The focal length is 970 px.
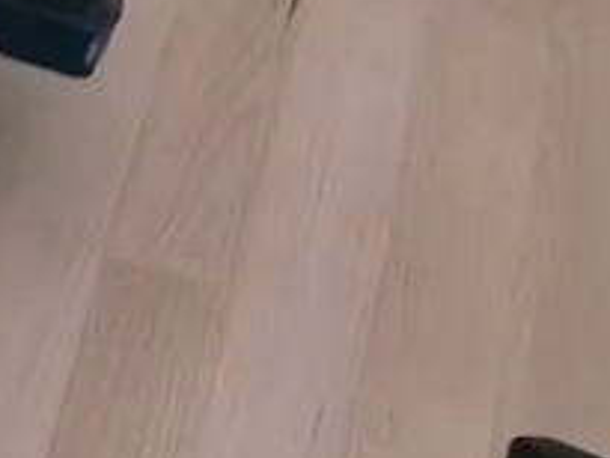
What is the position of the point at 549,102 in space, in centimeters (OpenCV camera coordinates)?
(8.7, -4.6, 40.1)

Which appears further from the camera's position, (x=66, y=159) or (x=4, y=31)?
(x=66, y=159)

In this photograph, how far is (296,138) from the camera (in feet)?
1.193

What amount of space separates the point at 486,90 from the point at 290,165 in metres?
0.084

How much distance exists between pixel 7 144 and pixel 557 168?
0.202 metres

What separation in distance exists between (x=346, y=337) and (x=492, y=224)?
72mm

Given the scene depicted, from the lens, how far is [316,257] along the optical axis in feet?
1.145

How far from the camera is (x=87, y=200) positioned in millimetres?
331

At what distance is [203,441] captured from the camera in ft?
1.027

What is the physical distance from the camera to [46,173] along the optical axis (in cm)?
33.0

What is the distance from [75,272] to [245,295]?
0.193 ft

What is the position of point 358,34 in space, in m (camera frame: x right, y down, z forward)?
(0.017, -0.073, 0.388)

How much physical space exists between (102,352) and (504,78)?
188 mm

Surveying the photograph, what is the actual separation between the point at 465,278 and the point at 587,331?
4.6 cm

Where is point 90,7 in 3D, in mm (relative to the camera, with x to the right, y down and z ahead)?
(-57, -59, 256)

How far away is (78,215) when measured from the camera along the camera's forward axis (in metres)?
0.328

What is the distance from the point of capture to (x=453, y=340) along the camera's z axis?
35.4 cm

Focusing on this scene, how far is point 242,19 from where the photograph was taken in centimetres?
37.5

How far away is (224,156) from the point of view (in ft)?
1.157
